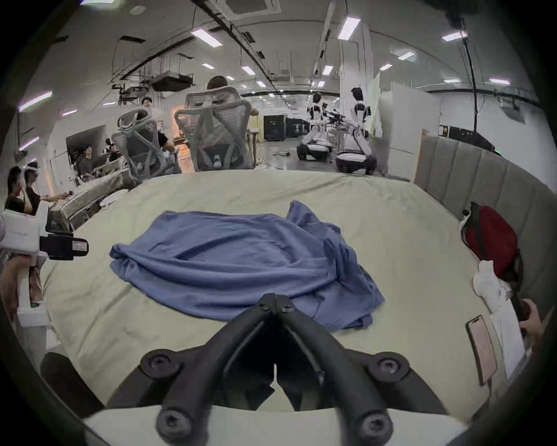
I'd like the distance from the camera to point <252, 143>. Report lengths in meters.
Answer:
1.33 meters
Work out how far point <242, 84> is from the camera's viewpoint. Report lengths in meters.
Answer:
5.85 meters
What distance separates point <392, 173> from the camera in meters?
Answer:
2.45 meters
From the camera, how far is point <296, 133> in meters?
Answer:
6.88 meters
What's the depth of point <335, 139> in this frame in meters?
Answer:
3.35 meters
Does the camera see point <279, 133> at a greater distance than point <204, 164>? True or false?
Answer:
True
